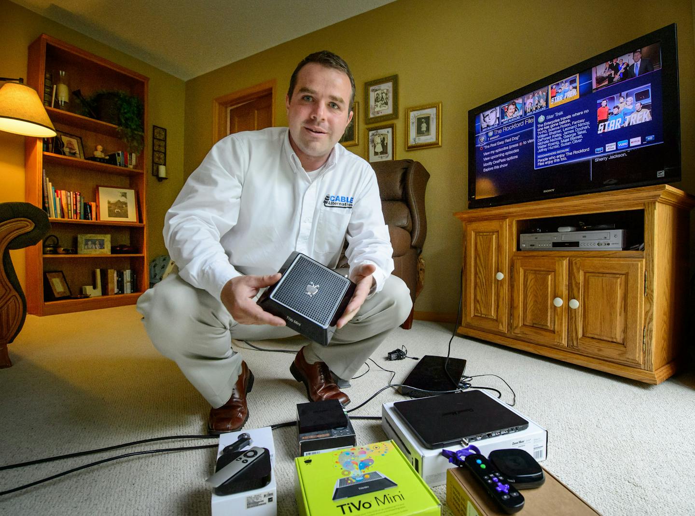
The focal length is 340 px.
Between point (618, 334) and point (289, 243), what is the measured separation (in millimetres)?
1241

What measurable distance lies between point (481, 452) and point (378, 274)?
461 mm

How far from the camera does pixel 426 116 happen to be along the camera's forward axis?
2.44 meters

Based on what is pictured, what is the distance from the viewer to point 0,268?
50.6 inches

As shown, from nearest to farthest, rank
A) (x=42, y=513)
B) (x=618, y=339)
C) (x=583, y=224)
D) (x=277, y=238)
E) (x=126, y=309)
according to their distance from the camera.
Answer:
(x=42, y=513) → (x=277, y=238) → (x=618, y=339) → (x=583, y=224) → (x=126, y=309)

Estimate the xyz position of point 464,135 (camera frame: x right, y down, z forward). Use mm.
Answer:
(802, -837, 2301)

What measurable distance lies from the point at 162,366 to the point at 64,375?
320 mm

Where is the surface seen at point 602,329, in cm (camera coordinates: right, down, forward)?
(98, 27, 129)

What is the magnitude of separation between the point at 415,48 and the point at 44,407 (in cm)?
286

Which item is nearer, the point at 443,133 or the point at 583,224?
the point at 583,224

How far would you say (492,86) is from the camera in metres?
2.19

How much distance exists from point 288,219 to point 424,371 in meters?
0.74

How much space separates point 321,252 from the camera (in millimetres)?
1098

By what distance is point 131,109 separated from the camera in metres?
2.95

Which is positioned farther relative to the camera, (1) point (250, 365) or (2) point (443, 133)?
(2) point (443, 133)

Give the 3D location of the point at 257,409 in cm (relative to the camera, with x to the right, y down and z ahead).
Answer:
(-26, 44, 97)

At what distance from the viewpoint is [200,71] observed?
12.1 feet

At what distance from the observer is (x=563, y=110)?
5.09ft

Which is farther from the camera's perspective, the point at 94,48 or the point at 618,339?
the point at 94,48

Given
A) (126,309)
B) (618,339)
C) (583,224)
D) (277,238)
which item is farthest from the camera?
(126,309)

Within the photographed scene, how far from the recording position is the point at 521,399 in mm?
1052

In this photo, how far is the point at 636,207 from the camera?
1211 mm

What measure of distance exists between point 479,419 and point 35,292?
10.0 ft
